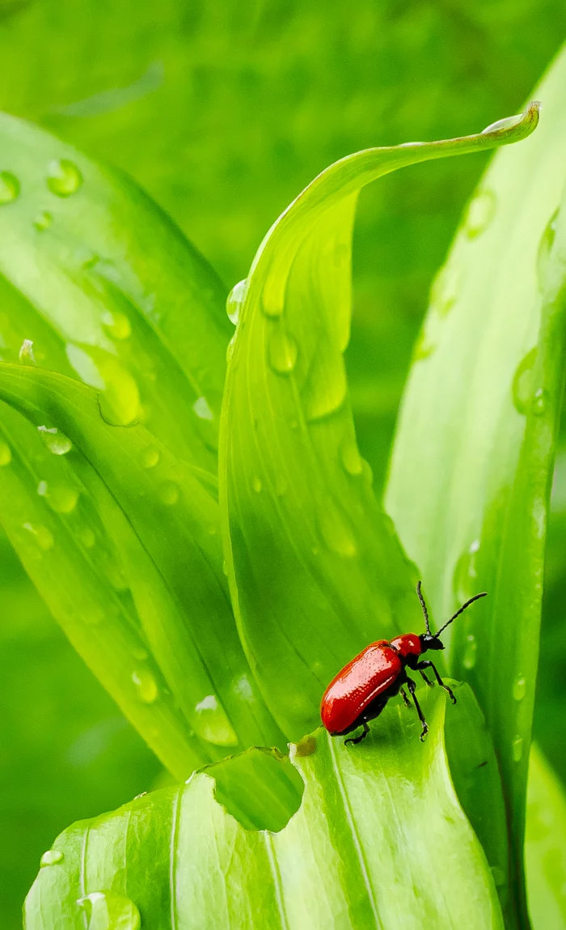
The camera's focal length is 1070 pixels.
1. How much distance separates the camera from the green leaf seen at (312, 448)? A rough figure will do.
5 cm
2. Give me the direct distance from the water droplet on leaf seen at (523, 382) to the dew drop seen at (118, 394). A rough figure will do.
2 cm
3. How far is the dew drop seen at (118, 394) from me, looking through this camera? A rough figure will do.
6 cm
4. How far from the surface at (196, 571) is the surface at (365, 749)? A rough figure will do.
1 cm
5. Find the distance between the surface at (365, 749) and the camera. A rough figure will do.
5 cm
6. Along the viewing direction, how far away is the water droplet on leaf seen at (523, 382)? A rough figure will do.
6 cm
